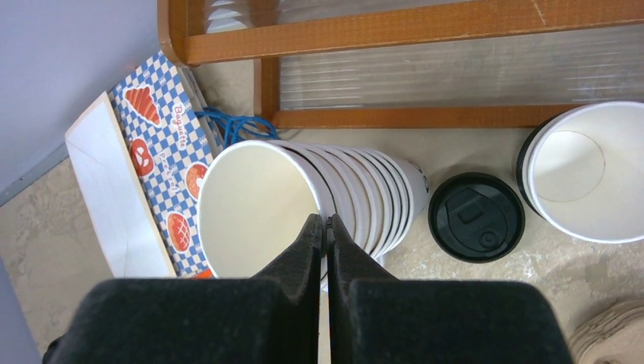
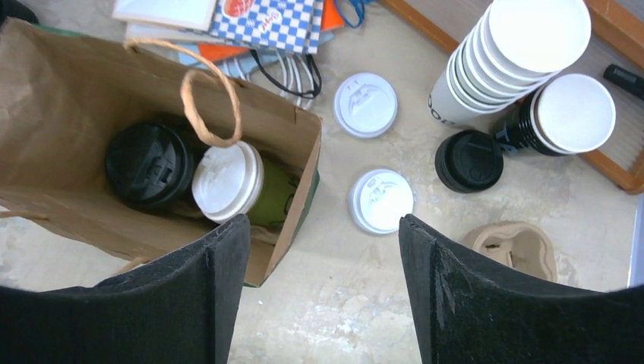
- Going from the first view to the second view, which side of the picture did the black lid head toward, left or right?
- Left
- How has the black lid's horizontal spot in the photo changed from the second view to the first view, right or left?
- Right
